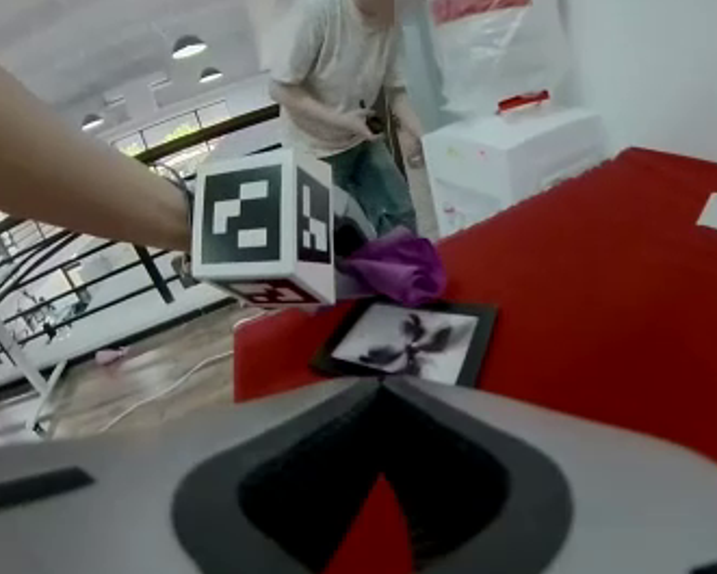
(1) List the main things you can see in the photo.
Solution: A framed flower picture, a purple cloth, a cube with black and white markers, an arm, a standing person, a white box-like object and some railings.
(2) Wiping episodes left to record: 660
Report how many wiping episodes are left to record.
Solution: 660 episodes
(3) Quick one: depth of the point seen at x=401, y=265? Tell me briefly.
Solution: Its depth is about 29.8 cm.
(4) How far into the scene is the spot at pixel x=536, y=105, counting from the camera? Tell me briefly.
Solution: Roughly 50.9 cm from the viewpoint.
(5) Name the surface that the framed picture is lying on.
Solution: A red tabletop
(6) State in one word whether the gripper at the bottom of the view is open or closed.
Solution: Closed
